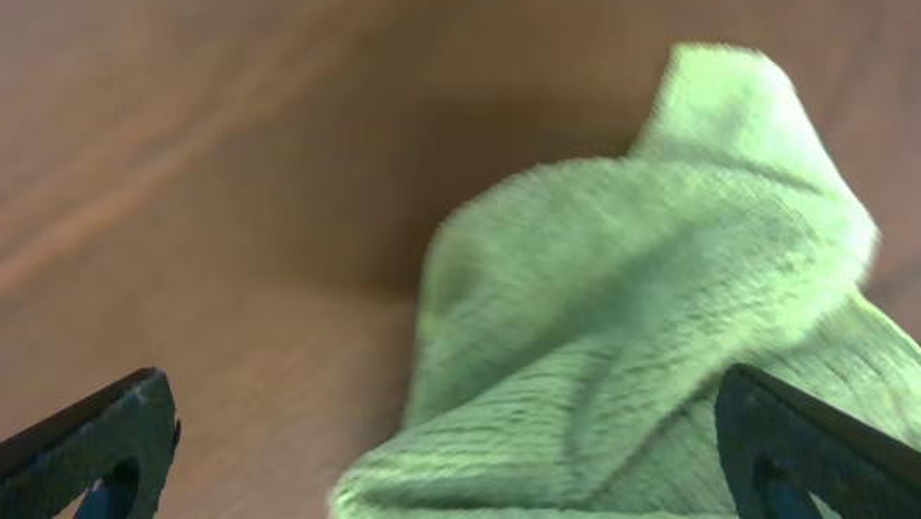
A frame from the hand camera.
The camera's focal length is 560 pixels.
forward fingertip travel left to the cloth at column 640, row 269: 8 cm
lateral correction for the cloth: right
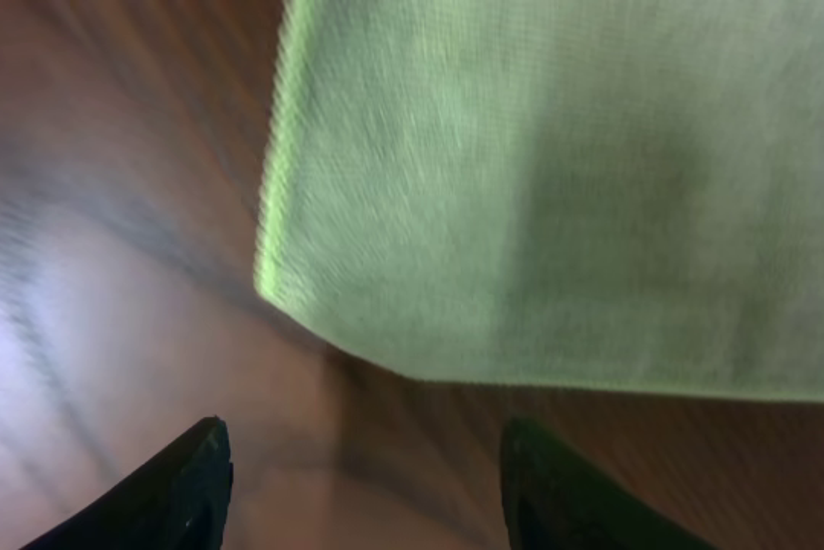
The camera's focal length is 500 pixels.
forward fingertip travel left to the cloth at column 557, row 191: 8 cm
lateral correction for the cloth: right
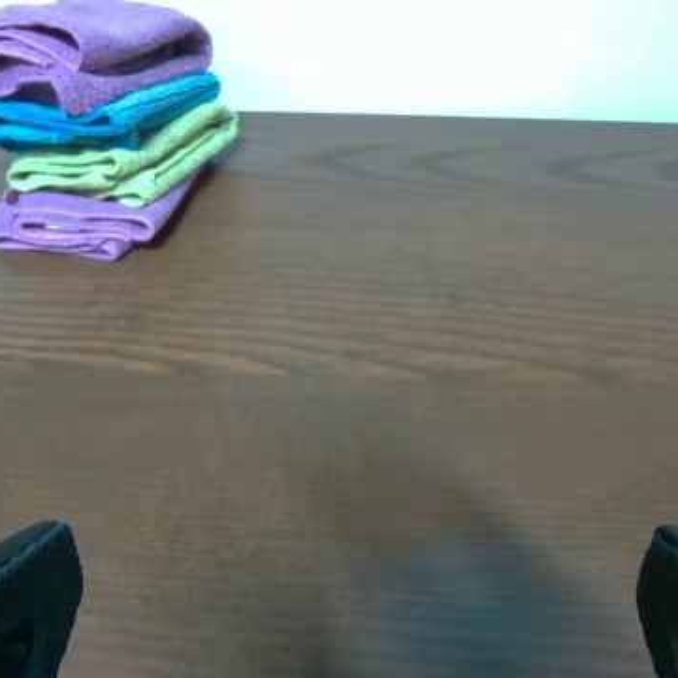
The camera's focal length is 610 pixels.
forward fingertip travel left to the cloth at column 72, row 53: 33 cm
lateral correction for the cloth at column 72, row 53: left
